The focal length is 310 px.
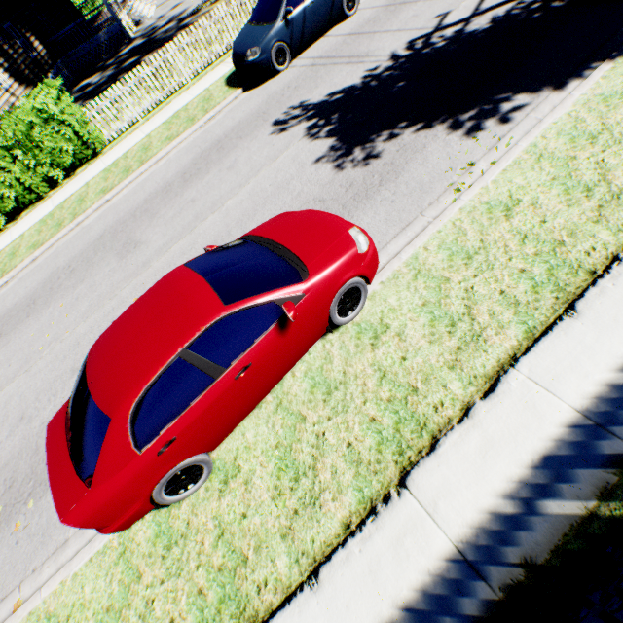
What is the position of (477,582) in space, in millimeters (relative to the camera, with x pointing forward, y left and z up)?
(2734, -1457, -2380)

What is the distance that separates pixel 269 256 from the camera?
4.11 metres

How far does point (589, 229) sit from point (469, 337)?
6.85 feet

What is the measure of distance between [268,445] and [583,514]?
126 inches

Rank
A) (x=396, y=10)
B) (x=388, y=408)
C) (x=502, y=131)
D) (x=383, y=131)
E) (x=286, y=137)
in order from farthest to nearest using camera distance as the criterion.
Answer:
(x=396, y=10), (x=286, y=137), (x=383, y=131), (x=502, y=131), (x=388, y=408)

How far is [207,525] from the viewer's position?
3.75m

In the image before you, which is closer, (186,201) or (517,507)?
(517,507)

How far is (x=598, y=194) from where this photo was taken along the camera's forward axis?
13.5ft

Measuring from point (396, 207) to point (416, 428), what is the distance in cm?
365

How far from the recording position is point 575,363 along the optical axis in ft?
10.8

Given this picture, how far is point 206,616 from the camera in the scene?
3295 mm

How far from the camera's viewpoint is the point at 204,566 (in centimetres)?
354

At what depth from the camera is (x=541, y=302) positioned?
12.1 feet

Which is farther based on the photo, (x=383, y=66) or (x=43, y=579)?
(x=383, y=66)

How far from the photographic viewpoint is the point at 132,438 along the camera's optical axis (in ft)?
10.4

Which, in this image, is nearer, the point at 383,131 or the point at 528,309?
the point at 528,309

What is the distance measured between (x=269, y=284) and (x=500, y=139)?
4.89 metres

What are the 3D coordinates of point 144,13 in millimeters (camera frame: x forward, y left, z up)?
(22875, 12260, 21910)

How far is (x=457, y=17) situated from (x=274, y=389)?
1012 cm

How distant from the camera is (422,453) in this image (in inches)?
132

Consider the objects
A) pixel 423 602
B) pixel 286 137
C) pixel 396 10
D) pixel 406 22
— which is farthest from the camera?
pixel 396 10

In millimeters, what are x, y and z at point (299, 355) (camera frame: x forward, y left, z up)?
(4070, 159, -579)

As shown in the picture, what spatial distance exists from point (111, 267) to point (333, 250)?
20.9ft
